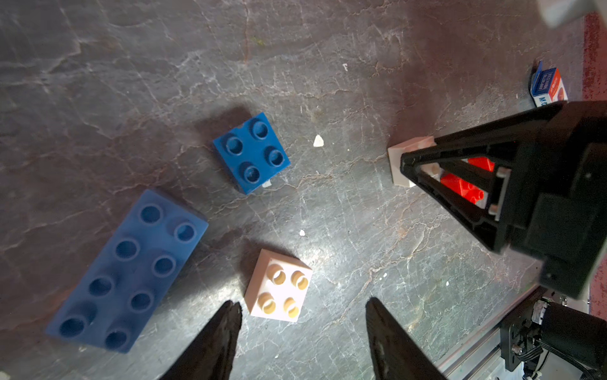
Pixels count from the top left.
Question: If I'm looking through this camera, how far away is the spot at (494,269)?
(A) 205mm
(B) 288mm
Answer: B

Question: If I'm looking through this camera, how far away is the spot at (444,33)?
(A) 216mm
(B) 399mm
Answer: A

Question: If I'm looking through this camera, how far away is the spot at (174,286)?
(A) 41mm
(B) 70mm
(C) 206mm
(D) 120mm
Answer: D

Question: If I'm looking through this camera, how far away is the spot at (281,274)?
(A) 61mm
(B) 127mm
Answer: B

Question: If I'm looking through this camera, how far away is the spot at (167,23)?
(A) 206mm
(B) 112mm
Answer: B

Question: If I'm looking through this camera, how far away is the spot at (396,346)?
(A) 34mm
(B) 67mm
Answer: B

